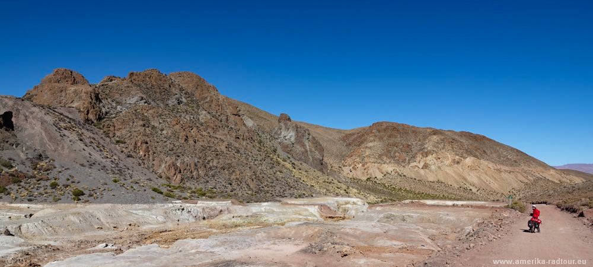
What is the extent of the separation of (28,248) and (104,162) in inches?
901

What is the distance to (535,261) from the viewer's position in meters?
12.6

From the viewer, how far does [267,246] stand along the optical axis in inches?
717

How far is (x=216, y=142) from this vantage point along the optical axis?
2096 inches

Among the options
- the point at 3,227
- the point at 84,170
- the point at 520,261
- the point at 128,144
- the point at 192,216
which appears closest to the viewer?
the point at 520,261

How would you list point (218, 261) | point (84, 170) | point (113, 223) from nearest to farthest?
point (218, 261), point (113, 223), point (84, 170)

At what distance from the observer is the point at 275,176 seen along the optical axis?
53.6 meters

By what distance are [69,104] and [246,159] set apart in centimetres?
2374

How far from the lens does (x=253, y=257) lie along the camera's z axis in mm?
15805

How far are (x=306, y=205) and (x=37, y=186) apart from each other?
2291 cm

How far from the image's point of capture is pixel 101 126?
4603 cm

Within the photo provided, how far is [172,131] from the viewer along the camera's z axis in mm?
49656

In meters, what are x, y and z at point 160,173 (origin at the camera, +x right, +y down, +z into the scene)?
(-15.10, 4.46, 41.59)

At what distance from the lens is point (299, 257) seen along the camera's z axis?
637 inches

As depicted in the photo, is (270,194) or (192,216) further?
(270,194)

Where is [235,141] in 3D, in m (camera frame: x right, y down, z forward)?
(-9.49, 1.24, 57.72)

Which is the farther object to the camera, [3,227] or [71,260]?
[3,227]

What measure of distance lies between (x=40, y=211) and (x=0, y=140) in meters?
15.9

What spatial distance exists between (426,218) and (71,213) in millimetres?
25404

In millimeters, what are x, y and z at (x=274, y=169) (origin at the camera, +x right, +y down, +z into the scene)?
(-3266, 5414, 56312)

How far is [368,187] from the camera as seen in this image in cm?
7850

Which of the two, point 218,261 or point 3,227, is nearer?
point 218,261

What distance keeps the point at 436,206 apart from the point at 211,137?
103ft
